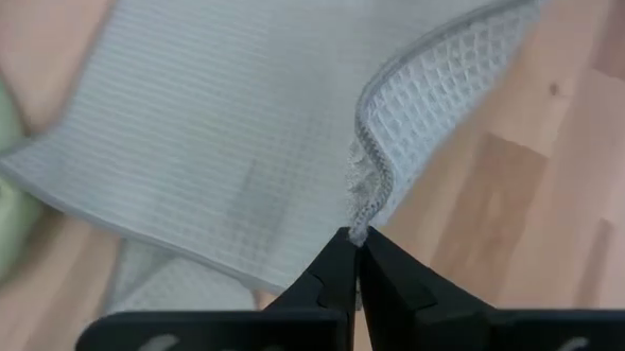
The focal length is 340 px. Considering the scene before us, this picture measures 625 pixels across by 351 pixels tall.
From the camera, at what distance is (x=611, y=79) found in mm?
235

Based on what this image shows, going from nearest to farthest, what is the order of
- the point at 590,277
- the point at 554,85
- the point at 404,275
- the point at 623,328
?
1. the point at 623,328
2. the point at 404,275
3. the point at 590,277
4. the point at 554,85

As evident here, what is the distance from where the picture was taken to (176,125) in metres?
0.252

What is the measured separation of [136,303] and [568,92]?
32.2cm

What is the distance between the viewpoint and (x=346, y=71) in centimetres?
25.1

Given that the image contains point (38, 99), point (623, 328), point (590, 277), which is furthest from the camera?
point (38, 99)

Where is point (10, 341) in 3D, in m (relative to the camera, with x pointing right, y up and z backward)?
(-0.200, -0.110, -0.229)

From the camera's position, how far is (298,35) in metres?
0.260

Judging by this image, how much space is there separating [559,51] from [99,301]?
365 millimetres

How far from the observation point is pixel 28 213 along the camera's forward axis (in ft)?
0.737

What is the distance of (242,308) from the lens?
22.1 centimetres

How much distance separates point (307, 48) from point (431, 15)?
0.315ft

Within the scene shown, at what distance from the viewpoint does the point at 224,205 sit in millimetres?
235

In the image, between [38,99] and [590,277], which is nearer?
[590,277]

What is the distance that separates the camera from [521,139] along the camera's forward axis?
231 mm

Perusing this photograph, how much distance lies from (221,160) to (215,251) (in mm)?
63

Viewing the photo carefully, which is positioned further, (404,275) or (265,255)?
(265,255)

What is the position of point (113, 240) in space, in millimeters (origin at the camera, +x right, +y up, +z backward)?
(-137, -45, -238)

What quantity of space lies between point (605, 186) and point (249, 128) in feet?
0.802

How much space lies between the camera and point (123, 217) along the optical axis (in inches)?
9.36

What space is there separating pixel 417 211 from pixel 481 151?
2.42 inches

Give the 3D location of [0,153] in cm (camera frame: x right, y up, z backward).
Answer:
(-20.3, 1.4, -22.9)

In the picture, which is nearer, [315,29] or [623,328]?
[623,328]
